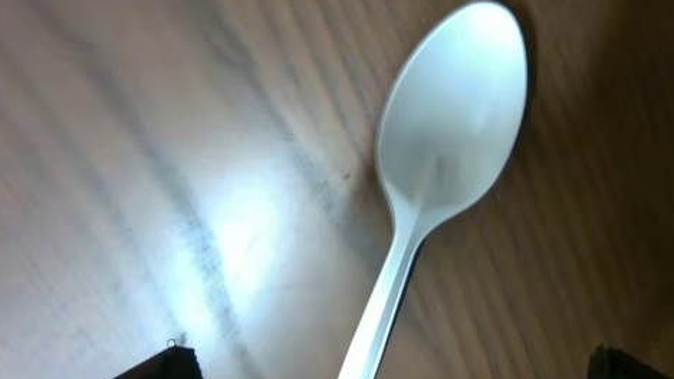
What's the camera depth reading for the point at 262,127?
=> 149 millimetres
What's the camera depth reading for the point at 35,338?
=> 182 millimetres
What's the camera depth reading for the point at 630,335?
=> 144 millimetres
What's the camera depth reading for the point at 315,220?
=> 153 millimetres
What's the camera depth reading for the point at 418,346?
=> 157 millimetres
